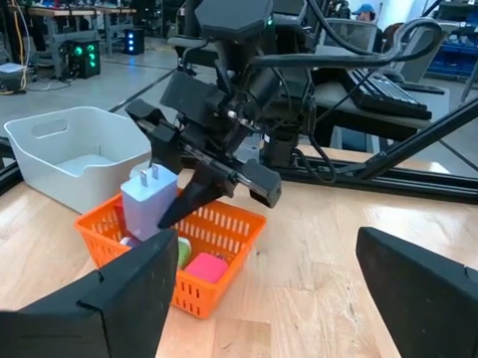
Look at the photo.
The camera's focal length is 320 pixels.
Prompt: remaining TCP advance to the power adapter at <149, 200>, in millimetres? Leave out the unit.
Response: 155

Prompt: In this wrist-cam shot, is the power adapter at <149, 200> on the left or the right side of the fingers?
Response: left

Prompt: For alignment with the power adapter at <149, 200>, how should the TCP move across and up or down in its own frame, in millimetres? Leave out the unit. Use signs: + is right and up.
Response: (-84, -52)

